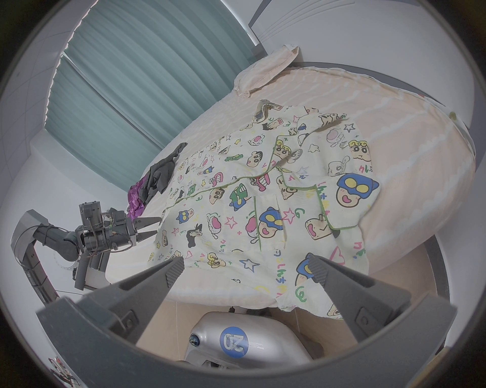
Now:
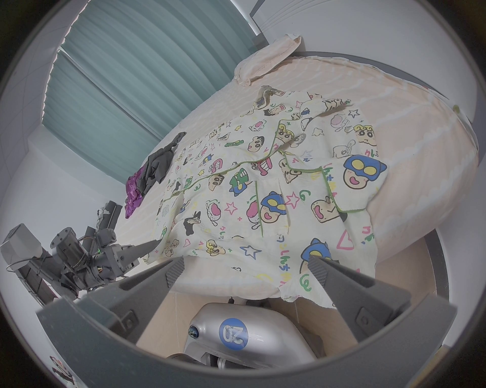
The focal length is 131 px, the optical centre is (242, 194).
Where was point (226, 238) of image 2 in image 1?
[226, 251]
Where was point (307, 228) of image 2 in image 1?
[302, 243]
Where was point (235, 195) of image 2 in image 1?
[235, 209]
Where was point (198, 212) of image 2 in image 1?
[200, 225]
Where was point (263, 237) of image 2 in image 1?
[261, 251]
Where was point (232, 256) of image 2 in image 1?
[232, 269]
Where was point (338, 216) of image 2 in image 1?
[330, 233]
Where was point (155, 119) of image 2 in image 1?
[156, 128]
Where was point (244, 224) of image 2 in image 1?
[244, 238]
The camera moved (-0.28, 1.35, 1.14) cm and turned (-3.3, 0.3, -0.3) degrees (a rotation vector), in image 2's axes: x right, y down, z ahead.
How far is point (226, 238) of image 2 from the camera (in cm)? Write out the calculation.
In image 1: (226, 251)
Lens distortion: small
Corrected for the turn = (226, 251) rotated by (3.3, -0.3, 0.3) degrees = (225, 242)
Disparity in y = 242 - 238 = 4 px, too small to triangulate
Estimated depth ≈ 19.8 cm
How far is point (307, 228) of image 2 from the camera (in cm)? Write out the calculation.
In image 1: (302, 243)
Lens distortion: too large to triangulate
Estimated depth ≈ 14.1 cm
